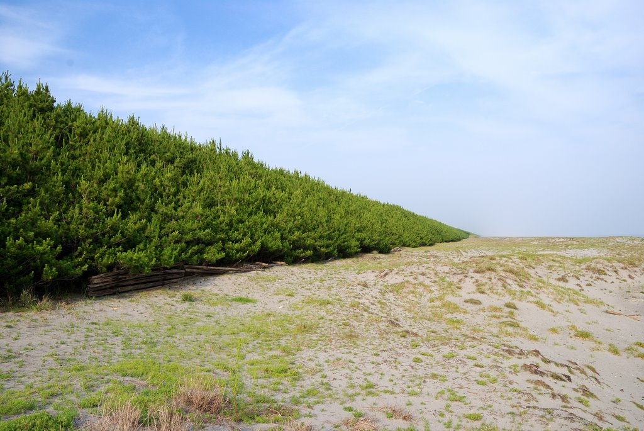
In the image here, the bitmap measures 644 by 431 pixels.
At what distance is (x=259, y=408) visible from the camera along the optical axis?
484 centimetres

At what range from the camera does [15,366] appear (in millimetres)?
5469

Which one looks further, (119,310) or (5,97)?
(5,97)

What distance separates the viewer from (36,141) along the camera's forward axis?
9656mm

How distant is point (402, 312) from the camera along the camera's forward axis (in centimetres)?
1145

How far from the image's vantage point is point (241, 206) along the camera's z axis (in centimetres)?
1606

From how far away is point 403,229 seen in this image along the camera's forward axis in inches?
1265

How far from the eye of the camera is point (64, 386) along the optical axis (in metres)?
4.83

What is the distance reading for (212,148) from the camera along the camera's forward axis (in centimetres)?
1911

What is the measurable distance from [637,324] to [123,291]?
16210mm

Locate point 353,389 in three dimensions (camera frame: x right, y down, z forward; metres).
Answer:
(0.51, 2.81, 5.85)

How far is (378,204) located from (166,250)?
77.2 ft

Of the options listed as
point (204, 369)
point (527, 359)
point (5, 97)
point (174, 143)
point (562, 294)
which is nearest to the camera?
point (204, 369)

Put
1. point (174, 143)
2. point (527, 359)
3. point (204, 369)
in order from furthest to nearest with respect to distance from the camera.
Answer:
point (174, 143)
point (527, 359)
point (204, 369)

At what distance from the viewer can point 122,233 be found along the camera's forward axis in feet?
36.0

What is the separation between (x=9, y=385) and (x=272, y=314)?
611 centimetres

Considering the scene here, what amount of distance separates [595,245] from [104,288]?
127 feet

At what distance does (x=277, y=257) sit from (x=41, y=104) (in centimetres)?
1070

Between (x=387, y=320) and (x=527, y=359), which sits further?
(x=387, y=320)

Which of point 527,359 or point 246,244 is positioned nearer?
point 527,359

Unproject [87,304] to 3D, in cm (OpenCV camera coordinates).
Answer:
(-607, 231, 938)

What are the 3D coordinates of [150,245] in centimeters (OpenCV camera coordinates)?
(-530, 93, 1122)

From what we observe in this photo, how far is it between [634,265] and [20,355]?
23760 mm
